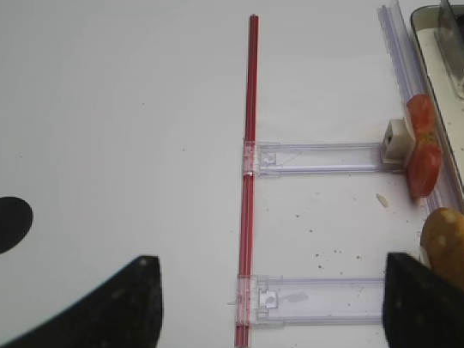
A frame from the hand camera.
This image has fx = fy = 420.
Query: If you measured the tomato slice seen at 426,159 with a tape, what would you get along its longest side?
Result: about 4.9 cm
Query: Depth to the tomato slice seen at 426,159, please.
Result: about 34.6 cm
